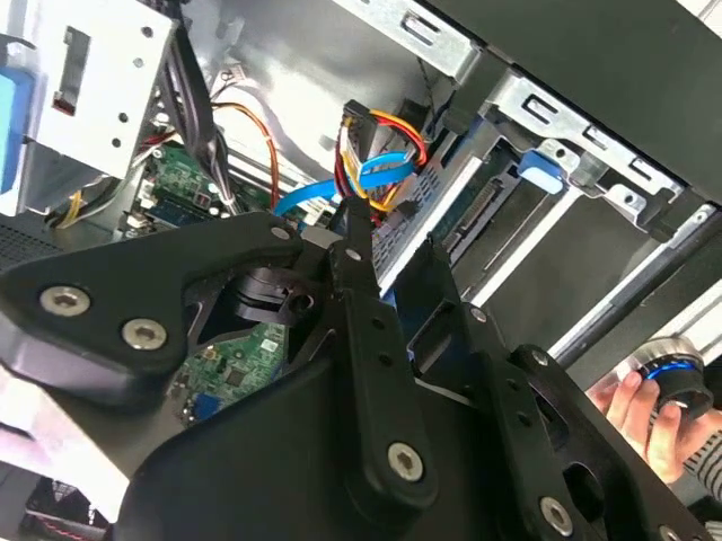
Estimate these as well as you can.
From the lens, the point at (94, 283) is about 7.0 centimeters away.
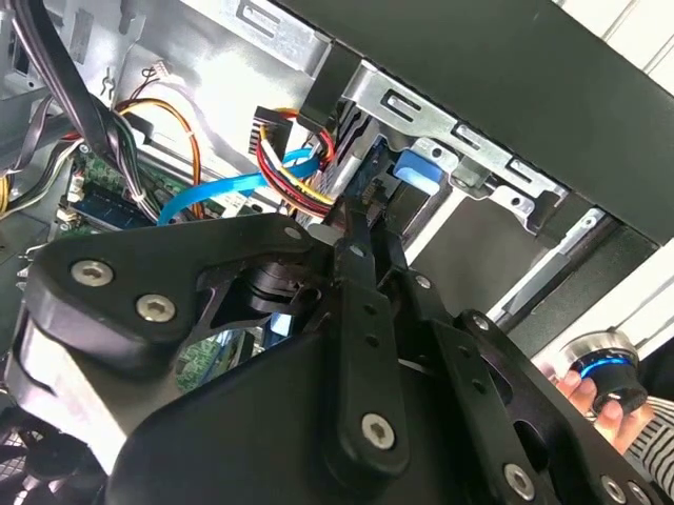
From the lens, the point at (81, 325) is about 6.3 centimeters away.
